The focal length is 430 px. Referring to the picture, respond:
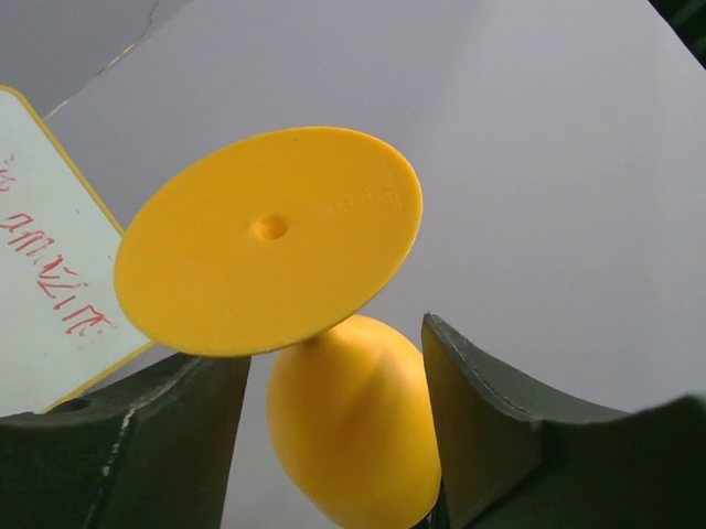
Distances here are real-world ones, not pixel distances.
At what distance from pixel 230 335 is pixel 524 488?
0.193 ft

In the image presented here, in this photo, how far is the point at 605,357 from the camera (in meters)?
0.566

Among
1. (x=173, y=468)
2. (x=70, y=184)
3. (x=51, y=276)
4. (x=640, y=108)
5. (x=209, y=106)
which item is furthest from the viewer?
(x=209, y=106)

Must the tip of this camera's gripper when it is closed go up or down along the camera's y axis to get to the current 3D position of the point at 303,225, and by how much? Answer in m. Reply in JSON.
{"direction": "up", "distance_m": 0.029}

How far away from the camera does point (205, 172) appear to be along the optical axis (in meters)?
0.117

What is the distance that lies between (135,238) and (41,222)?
46.5 centimetres

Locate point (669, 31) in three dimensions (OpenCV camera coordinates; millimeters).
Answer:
(400, -305, 548)

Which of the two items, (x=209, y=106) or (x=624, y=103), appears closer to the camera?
(x=624, y=103)

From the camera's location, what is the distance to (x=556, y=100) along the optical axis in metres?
0.568

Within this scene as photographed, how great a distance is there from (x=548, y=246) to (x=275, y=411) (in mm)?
510

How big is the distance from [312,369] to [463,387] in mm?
70

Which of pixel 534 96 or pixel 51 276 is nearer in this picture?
pixel 51 276

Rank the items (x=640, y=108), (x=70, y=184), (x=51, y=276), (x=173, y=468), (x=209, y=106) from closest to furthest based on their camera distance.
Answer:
(x=173, y=468) → (x=51, y=276) → (x=70, y=184) → (x=640, y=108) → (x=209, y=106)

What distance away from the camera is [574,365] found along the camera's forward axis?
0.572 m

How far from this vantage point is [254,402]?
636 mm

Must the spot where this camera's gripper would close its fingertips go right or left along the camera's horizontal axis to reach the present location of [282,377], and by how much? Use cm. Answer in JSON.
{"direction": "left", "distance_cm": 2.0}

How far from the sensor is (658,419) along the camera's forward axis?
0.039m

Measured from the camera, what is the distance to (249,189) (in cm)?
11.0

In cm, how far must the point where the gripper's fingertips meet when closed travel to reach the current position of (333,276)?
6.2

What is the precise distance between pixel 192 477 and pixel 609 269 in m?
0.597

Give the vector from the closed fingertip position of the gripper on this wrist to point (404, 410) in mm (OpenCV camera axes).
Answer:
(24, 32, 7)

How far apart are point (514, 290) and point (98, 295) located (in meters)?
0.508

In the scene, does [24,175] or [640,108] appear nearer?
[24,175]

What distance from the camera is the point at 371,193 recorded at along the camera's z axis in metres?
0.100

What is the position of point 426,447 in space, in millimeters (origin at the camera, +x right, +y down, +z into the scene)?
(27, 69, 166)

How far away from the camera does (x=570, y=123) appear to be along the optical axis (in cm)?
56.5

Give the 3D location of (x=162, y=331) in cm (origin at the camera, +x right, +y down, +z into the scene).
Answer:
(-4.1, 1.3, 9.0)
